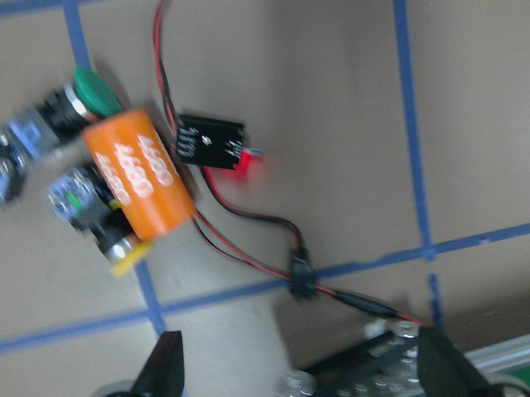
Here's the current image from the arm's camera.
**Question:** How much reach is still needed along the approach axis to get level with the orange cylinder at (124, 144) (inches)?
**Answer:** 4.0in more.

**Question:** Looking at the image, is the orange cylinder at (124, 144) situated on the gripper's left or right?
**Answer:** Left, judging by the image.

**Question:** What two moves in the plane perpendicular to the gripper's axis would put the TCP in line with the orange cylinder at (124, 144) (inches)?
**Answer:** The gripper should go 4.2in to the left and 3.3in up.

